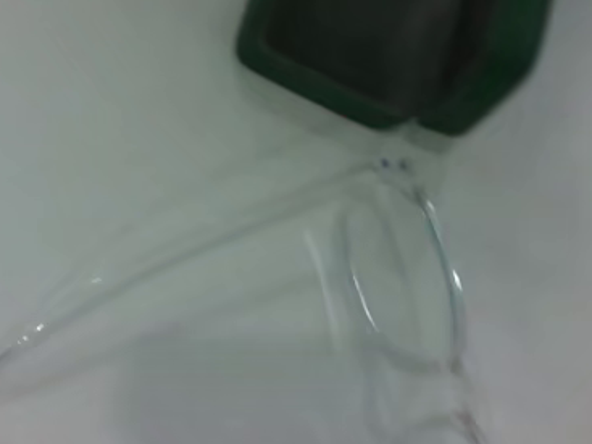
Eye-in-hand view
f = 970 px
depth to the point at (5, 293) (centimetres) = 27.7
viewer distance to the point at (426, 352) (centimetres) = 33.0
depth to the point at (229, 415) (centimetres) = 29.9
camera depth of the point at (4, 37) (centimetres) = 29.3
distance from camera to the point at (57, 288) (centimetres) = 28.3
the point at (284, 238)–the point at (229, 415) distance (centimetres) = 5.9
